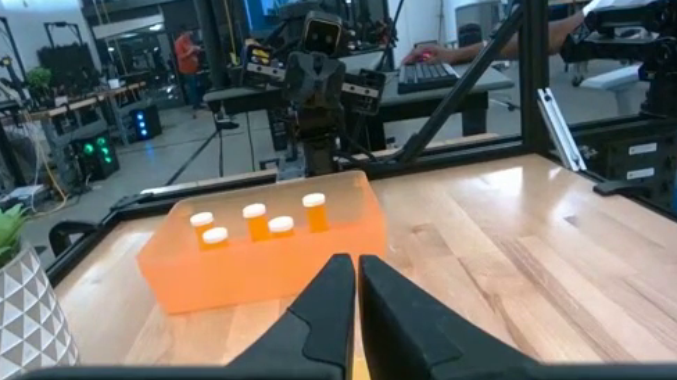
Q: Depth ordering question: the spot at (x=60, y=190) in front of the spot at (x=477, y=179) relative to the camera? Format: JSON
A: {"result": false}
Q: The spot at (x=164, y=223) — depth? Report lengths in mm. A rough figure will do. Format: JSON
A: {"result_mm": 521}
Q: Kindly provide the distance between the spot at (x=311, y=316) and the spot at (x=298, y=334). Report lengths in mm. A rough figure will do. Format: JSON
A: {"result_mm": 6}
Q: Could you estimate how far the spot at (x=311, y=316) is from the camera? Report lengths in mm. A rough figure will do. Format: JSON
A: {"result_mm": 72}
